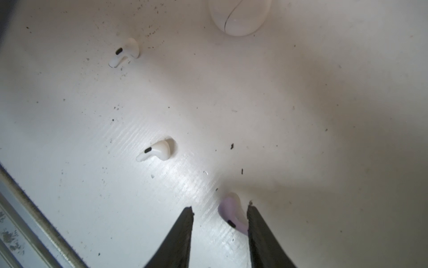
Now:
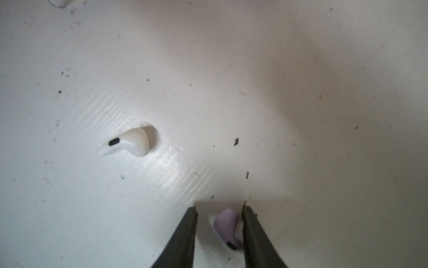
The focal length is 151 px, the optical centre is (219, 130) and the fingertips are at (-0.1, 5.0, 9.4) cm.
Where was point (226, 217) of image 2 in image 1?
[227, 203]
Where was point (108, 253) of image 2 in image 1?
[143, 234]
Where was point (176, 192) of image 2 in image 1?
[190, 187]
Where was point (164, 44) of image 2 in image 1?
[179, 83]
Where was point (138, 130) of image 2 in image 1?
[163, 142]
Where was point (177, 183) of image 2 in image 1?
[191, 179]
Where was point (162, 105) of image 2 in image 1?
[178, 123]
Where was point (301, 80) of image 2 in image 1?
[277, 97]
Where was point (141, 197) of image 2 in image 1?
[165, 191]
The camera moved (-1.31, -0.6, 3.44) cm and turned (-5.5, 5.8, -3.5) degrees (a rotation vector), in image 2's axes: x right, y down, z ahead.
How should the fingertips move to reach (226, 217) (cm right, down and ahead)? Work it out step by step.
Same point in image 1: (227, 203)
Lens distortion: small
With the camera's turn undone = (227, 203) rotated by (5.5, -5.8, 3.5) degrees = (208, 186)
Disparity in y = 186 - 217 = -31 px
Pixels from centre = 186 - 130 = 56 px
Depth = (focal length * move down - pixels from centre * move ahead) / disparity = (151 * (-0.6) - 56 * 3.44) / (-31) = (-90.6 - 192.64) / (-31) = -283.24 / (-31) = 9.1 cm
Right of the camera: about 0.4 cm
Down from the camera: about 5.0 cm
Offset = (right, down, depth) - fingertips = (0.4, 5.0, 9.1) - (-0.1, 5.0, 9.4) = (0.5, 0.0, -0.3) cm
Between the fingers? yes
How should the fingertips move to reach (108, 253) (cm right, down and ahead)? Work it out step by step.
Same point in image 1: (143, 234)
Lens distortion: small
With the camera's turn undone = (143, 234) rotated by (5.5, -5.8, 3.5) degrees = (122, 214)
Disparity in y = 214 - 253 = -39 px
Pixels from centre = 214 - 130 = 84 px
Depth = (focal length * move down - pixels from centre * move ahead) / disparity = (151 * (-0.6) - 84 * 3.44) / (-39) = (-90.6 - 288.96) / (-39) = -379.56 / (-39) = 9.7 cm
Right of the camera: about -7.2 cm
Down from the camera: about 7.5 cm
Offset = (right, down, depth) - fingertips = (-7.2, 7.5, 9.7) - (-0.1, 5.0, 9.4) = (-7.1, 2.5, 0.3) cm
Between the fingers? no
